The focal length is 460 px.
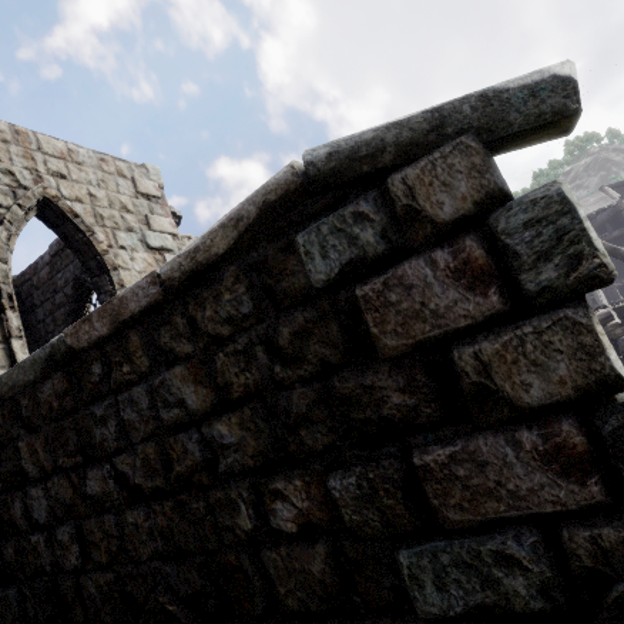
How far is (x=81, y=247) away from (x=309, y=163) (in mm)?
6195

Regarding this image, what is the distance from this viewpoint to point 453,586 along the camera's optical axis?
2175 mm

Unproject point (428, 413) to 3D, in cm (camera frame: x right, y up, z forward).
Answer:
(55, -49, 228)

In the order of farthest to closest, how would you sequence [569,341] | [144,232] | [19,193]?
[144,232] > [19,193] > [569,341]

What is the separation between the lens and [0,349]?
17.8 ft

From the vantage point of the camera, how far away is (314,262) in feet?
8.22

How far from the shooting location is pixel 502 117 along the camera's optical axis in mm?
2103

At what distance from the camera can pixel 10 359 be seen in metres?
5.48

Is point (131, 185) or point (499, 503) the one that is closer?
point (499, 503)

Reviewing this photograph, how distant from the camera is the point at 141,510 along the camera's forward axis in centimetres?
322

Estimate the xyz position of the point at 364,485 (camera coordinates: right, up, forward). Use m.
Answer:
(0.25, -0.88, 2.35)

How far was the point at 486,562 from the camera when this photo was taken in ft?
6.95

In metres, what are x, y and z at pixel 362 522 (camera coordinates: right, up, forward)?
(0.25, -1.07, 2.36)

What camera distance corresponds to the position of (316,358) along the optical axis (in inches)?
100

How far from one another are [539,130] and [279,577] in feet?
8.80

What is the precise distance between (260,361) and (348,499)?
2.96 ft

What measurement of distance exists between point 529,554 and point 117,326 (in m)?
2.83

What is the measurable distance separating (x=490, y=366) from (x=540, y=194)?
750 mm

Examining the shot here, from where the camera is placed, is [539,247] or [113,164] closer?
[539,247]

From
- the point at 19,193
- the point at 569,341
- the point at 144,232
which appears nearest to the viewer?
the point at 569,341

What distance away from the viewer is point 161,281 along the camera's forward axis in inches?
121

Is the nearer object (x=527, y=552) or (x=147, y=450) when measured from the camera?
(x=527, y=552)

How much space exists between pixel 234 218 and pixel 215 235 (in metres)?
0.17
